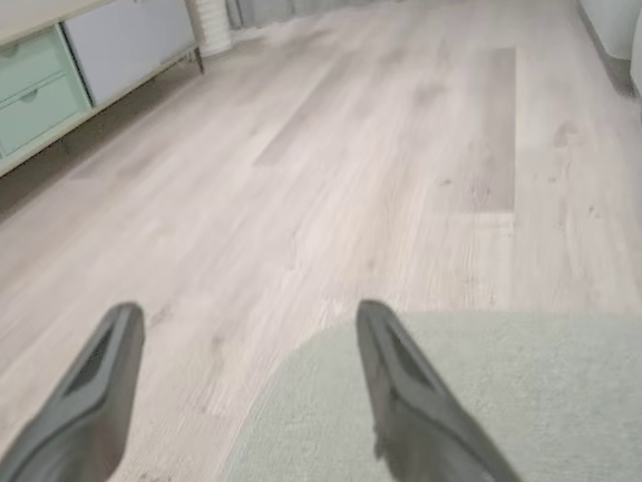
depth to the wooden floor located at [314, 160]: 159 centimeters.
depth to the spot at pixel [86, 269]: 129 centimeters.
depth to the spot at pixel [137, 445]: 81 centimeters.
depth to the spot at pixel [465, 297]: 100 centimeters.
